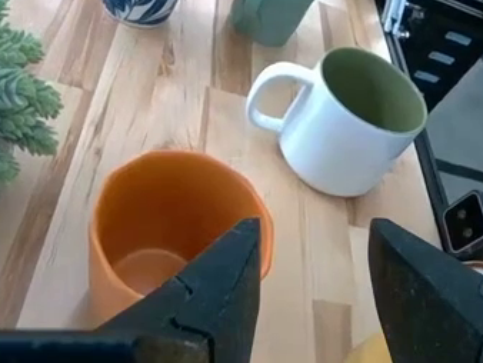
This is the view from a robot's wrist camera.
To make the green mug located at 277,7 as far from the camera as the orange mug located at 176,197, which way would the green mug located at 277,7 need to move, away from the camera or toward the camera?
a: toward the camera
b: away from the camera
a
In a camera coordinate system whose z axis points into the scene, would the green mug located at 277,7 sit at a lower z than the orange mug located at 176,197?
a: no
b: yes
a
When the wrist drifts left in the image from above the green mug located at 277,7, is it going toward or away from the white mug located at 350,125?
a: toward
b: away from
b
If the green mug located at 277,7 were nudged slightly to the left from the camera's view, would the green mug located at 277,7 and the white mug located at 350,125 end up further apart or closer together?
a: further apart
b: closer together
a
